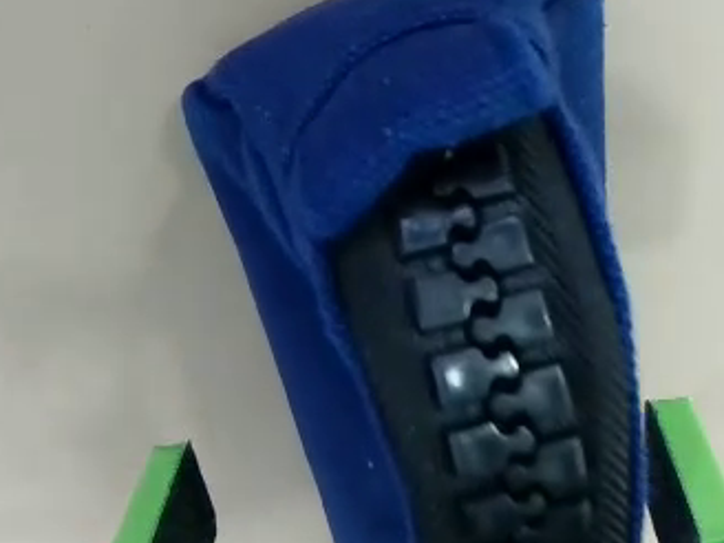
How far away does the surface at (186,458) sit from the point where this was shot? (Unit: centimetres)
13.8 centimetres

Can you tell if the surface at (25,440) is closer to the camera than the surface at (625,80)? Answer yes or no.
No

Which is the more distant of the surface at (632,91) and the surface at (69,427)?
The surface at (69,427)

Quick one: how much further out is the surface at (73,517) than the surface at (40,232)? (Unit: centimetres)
6.1 centimetres

